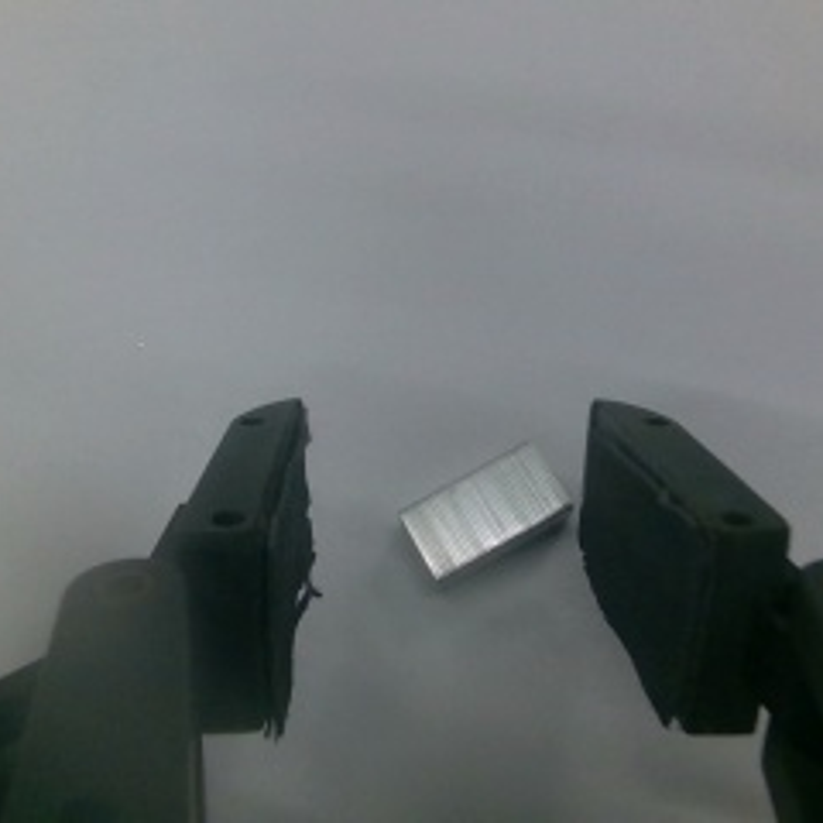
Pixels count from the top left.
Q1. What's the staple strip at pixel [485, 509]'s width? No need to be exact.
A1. 12 mm

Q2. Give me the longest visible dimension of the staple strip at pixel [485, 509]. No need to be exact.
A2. 23 mm

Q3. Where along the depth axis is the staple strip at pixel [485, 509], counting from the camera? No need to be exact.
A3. 113 mm

